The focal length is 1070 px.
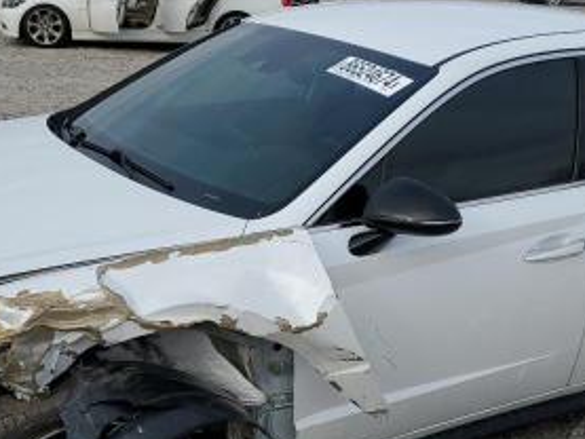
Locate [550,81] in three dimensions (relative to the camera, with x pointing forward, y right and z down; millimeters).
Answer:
(3738, 884, -472)

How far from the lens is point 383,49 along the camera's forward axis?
3.72 m

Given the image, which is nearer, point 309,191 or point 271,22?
point 309,191

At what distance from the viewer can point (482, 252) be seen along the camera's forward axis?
11.1 feet

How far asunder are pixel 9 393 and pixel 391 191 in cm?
120

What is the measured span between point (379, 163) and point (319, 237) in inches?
13.0

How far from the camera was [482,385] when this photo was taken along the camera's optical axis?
140 inches

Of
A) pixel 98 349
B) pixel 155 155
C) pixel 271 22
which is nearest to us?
pixel 98 349

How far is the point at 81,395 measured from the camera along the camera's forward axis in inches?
110

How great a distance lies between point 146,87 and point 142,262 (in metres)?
1.45

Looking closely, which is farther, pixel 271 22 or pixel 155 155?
pixel 271 22

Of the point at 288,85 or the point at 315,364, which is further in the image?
the point at 288,85

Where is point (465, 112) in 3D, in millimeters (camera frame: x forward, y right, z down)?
(3503, 558, -342)

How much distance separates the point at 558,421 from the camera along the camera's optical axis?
14.1 feet

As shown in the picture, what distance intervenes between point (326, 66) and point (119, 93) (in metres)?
0.94

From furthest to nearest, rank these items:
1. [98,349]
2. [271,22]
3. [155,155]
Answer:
[271,22] → [155,155] → [98,349]

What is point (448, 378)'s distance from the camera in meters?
3.46

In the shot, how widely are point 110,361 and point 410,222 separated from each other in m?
0.91

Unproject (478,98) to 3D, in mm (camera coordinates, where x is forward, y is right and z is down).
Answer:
(3540, 605, -393)

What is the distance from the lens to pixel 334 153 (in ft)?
10.9

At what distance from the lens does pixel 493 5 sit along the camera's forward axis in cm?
443

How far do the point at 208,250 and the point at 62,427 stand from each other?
0.61m

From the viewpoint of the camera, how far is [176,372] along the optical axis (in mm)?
2959
